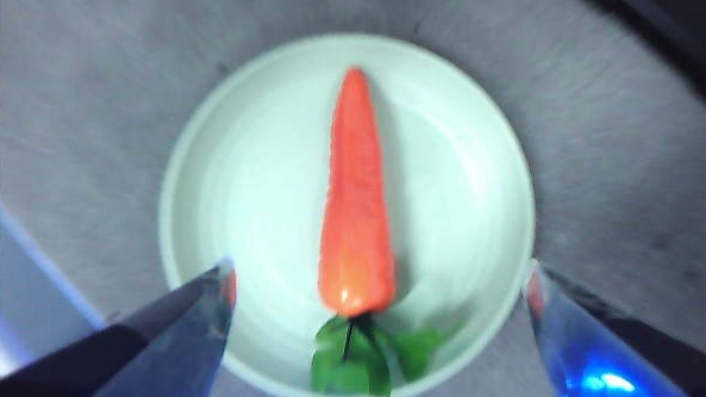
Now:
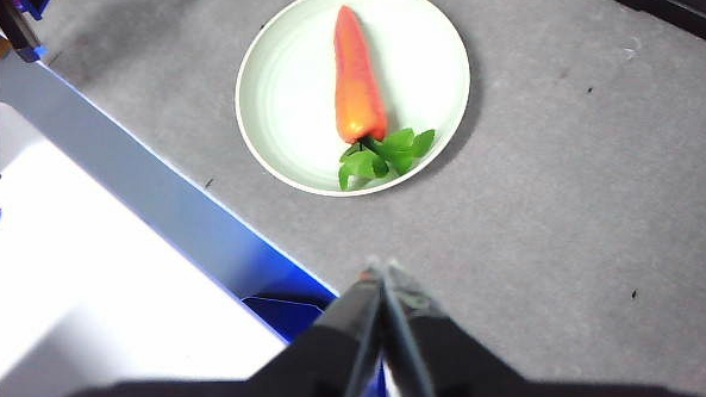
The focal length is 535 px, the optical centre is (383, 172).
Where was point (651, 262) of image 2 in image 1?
out of view
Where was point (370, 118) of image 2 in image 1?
[375, 291]
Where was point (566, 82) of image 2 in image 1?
[659, 257]
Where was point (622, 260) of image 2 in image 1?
out of view
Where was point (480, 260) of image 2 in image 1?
out of view
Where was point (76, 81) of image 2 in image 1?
out of view
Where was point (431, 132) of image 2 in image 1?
[460, 313]
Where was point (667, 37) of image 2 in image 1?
out of view
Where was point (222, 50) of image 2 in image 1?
[153, 95]
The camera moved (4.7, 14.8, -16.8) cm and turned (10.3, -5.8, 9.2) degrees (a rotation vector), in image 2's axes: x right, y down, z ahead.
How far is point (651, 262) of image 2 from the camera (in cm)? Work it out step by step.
Same point in image 1: out of view, so can't triangulate
Depth: about 39.2 cm
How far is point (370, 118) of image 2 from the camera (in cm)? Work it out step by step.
Same point in image 1: (375, 291)
Lens distortion: small
Corrected for the turn = (375, 291) rotated by (-10.3, 5.8, -9.2) degrees = (459, 393)
Parallax in y = 393 - 118 = 275 px
Pixels from centre = 393 - 172 = 221 px
Depth = (focal length * move down - pixels from centre * move ahead) / parallax = (535 * 14.8 - 221 * (-16.8)) / 275 = (7918 - (-3712.8)) / 275 = 11630.8 / 275 = 42.3 cm
